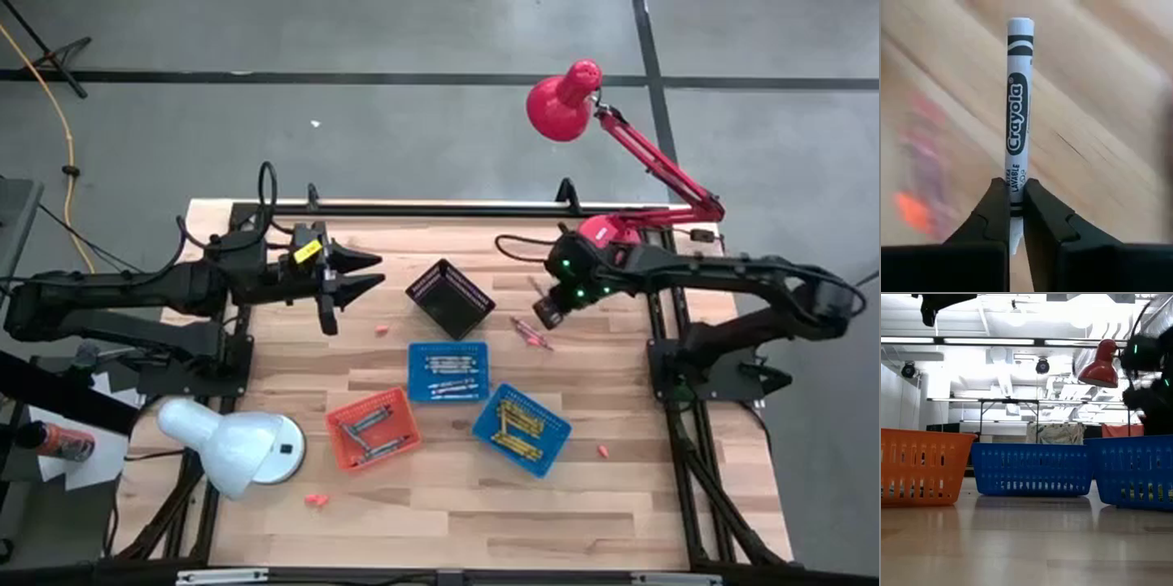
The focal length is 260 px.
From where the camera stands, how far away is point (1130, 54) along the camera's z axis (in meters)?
0.16

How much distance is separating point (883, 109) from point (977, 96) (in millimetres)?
66

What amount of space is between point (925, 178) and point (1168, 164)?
0.482 feet

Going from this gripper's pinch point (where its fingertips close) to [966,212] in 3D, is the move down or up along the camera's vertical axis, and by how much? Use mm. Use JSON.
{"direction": "down", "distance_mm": 24}

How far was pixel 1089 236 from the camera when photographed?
0.06 meters

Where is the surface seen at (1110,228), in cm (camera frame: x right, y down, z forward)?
(4.8, 4.8, 16.0)

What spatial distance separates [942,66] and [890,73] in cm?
3.7

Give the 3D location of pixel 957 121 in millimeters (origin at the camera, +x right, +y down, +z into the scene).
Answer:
(-45, -16, 164)

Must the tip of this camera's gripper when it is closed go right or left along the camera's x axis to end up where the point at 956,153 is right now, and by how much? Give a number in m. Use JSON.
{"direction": "left", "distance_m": 0.043}

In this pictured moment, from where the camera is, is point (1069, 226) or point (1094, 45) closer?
point (1069, 226)

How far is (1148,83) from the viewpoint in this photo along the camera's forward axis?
0.519 feet

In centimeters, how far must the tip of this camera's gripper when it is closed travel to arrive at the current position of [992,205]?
3.3

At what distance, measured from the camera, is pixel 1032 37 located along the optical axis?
3.42 inches

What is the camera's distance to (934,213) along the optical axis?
16.6 centimetres

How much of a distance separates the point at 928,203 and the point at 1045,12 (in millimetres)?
141

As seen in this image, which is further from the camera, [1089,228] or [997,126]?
[997,126]

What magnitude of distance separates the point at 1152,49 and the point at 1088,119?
0.05 meters

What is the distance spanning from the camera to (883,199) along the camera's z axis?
16.8 cm

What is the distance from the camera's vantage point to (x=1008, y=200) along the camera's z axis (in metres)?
0.08

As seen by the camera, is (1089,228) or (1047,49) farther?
(1047,49)

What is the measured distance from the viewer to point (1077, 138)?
16.1 centimetres

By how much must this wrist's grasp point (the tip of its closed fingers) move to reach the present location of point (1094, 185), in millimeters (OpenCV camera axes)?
(42, 5, 51)

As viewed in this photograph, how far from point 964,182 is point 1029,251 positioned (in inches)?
3.47

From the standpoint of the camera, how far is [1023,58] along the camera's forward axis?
8.5cm

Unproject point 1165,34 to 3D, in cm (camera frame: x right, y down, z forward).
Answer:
(7.7, -6.3, 15.8)
